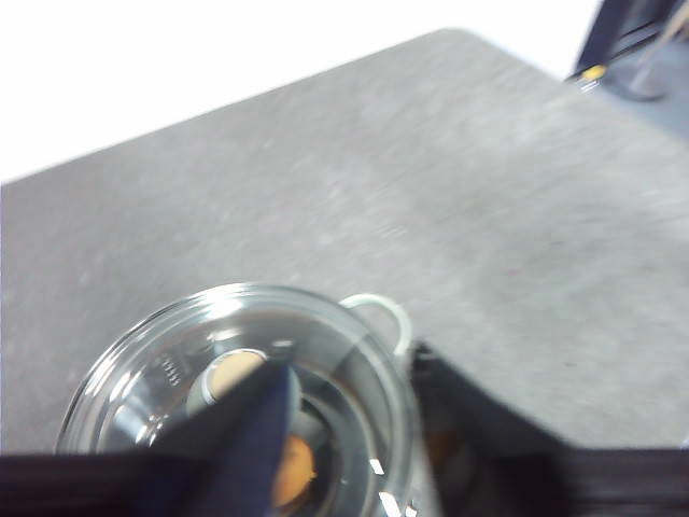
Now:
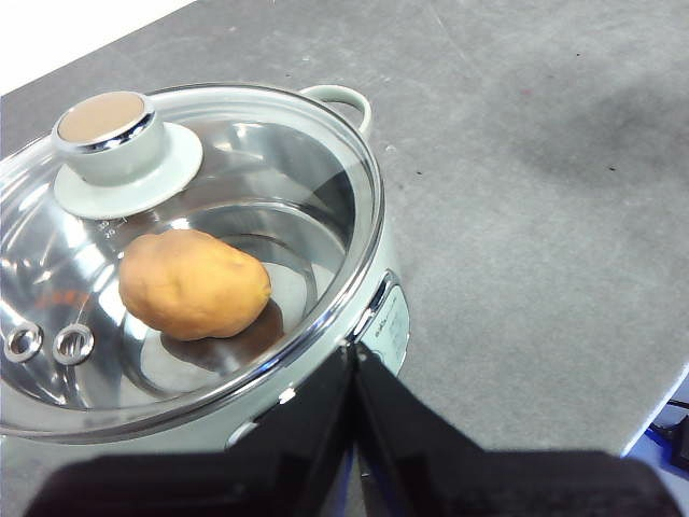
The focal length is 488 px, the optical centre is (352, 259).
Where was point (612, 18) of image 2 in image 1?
[586, 214]
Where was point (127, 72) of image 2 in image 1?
[169, 171]
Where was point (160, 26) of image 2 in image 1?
[201, 124]
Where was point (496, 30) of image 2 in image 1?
[493, 204]
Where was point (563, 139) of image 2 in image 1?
[536, 329]
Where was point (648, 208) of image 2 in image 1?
[593, 411]
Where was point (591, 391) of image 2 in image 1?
out of view
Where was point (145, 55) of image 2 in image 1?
[186, 155]
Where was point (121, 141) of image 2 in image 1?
hidden
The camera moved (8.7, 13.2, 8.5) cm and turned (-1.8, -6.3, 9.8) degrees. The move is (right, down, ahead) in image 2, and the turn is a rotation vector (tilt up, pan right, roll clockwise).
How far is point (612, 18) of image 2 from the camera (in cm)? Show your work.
Same point in image 1: (586, 214)
Lens distortion: small
Without the rotation = (586, 214) rotated by (1.8, 6.3, -9.8) degrees = (644, 149)
Disparity in y = 149 - 18 = 131 px
Pixels from centre = 149 - 259 = -110 px
Depth = (focal length × move down - pixels from centre × move ahead) / disparity = (488 × 13.2 - (-110) × 8.5) / 131 = (6441.6 - (-935)) / 131 = 7376.6 / 131 = 56.3 cm
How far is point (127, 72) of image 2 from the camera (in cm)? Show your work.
Same point in image 1: (169, 171)
Lens distortion: small
Without the rotation = (169, 171) rotated by (1.8, 6.3, -9.8) degrees = (214, 186)
Disparity in y = 186 - 72 = 114 px
Pixels from centre = 186 - 259 = -73 px
Depth = (focal length × move down - pixels from centre × move ahead) / disparity = (488 × 13.2 - (-73) × 8.5) / 114 = (6441.6 - (-620.5)) / 114 = 7062.1 / 114 = 61.9 cm
